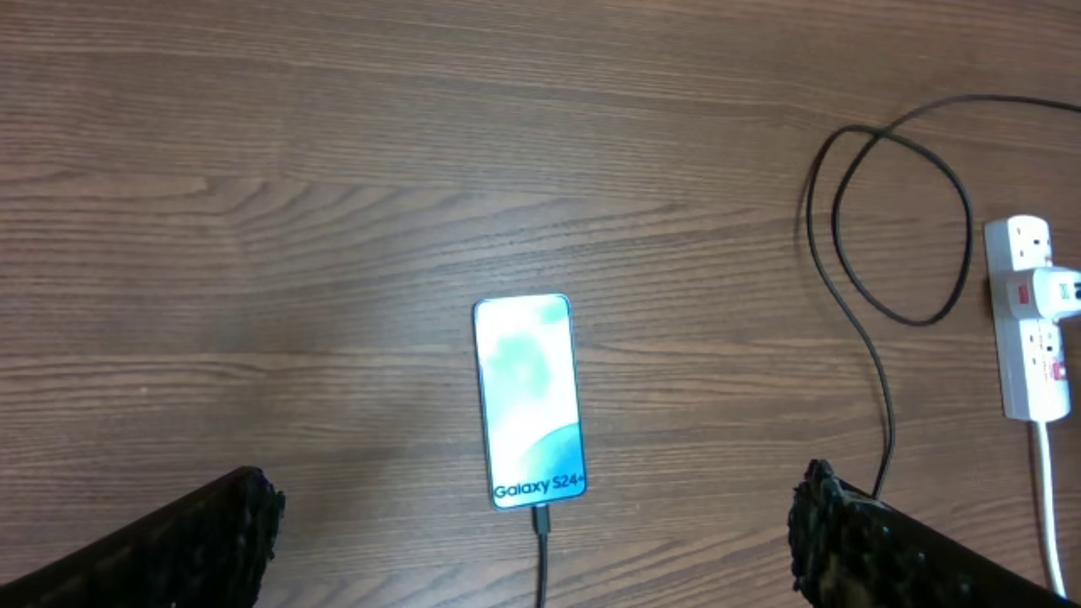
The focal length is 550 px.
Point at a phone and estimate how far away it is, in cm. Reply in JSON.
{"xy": [524, 328], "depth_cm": 42.4}
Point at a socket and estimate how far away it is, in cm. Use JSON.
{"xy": [1015, 235], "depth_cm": 54.8}
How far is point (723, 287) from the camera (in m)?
0.483
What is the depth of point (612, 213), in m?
0.461
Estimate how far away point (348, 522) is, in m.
0.388
